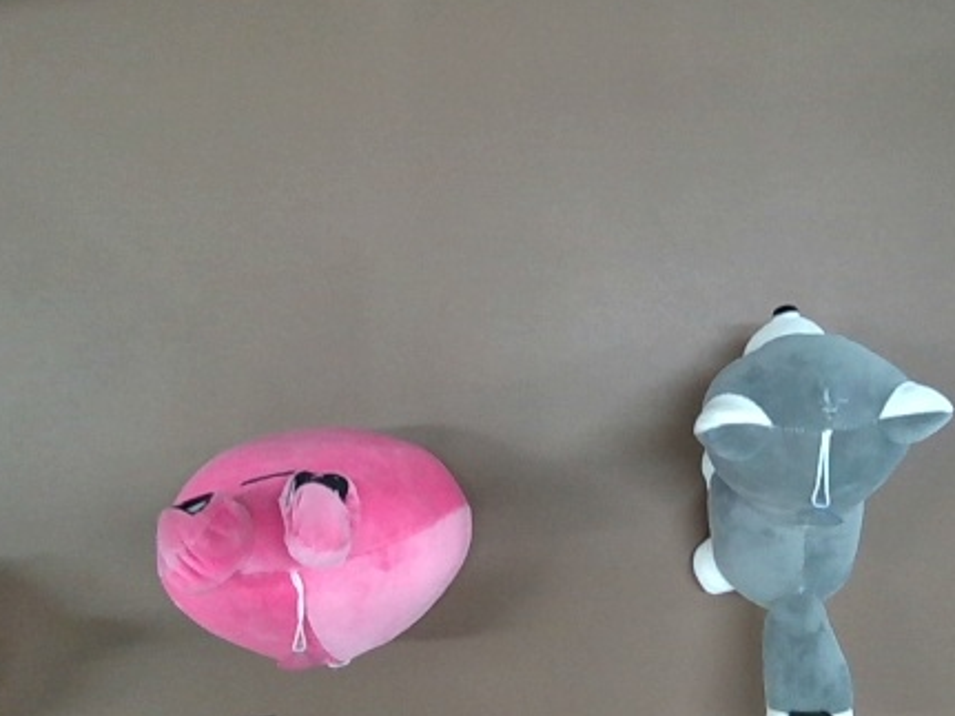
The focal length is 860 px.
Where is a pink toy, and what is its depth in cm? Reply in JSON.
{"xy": [309, 546], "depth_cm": 42.6}
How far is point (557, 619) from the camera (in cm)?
62.4
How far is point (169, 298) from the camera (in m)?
0.61
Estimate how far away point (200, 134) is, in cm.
60.9
